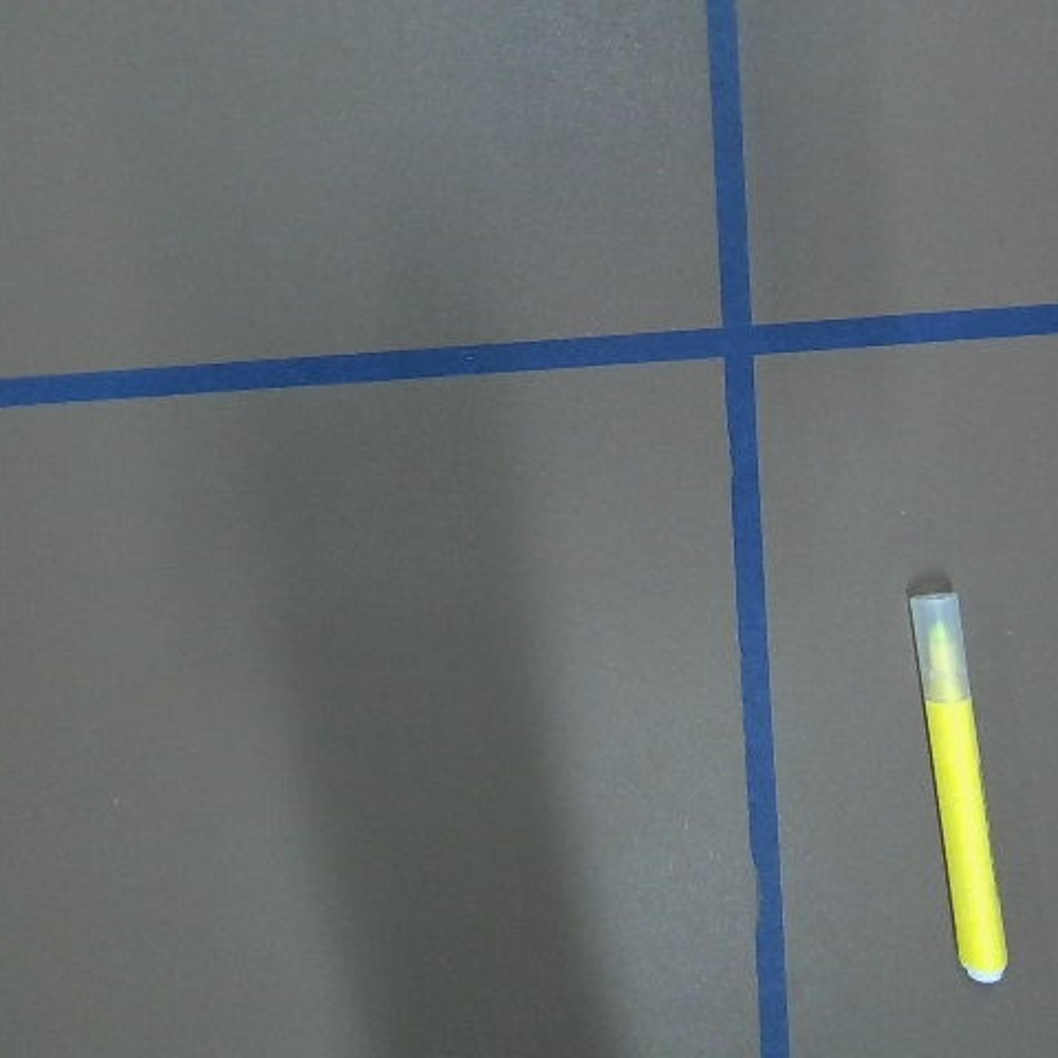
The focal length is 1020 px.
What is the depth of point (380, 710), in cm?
36.2
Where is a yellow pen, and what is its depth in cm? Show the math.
Pixel: (957, 783)
Edges: (932, 589), (986, 982)
Size in pixels = sqrt((986 - 932)**2 + (982 - 589)**2) = 397 px
Actual size ~ 13.6 cm
Distance = focal length * actual size / size in pixels = 1020 * 13.6 / 397 = 34.9 cm
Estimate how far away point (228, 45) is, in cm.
35.1
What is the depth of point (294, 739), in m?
0.36
